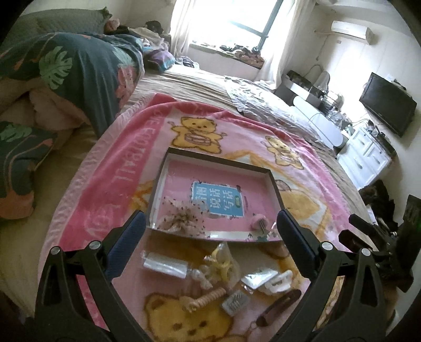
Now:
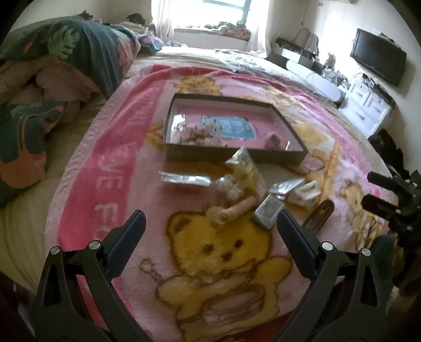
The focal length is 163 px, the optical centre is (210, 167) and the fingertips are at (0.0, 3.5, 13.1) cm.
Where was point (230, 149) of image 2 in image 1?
[212, 241]
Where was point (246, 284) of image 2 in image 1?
out of view
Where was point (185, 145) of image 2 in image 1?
[167, 232]
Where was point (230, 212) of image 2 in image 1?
[199, 303]
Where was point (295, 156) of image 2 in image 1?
[276, 243]
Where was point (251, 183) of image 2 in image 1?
[225, 277]
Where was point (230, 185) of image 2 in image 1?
[204, 279]
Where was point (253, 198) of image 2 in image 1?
[223, 290]
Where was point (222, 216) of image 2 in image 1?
[191, 307]
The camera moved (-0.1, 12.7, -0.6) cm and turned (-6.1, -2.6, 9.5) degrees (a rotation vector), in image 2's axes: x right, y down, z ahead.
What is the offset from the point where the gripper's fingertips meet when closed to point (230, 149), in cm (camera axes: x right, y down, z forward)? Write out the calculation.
Match in image 1: (212, 241)
Lens distortion: too large to triangulate
Depth ≈ 27.6 cm
Right of the camera ≈ 3.5 cm
Down from the camera ≈ -3.2 cm
From the fingertips = (right, down, depth) - fingertips = (3.5, -3.2, 27.6) - (0.0, 3.5, 13.1) = (3.5, -6.7, 14.5) cm
Would the fingertips close on that exact spot? no
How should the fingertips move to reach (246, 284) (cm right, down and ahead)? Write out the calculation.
Match in image 1: out of view, so can't triangulate
Depth ≈ 16.1 cm
Right of the camera ≈ 4.5 cm
Down from the camera ≈ 14.6 cm
From the fingertips = (right, down, depth) - fingertips = (4.5, 14.6, 16.1) - (0.0, 3.5, 13.1) = (4.5, 11.1, 3.0) cm
Would the fingertips close on that exact spot? no
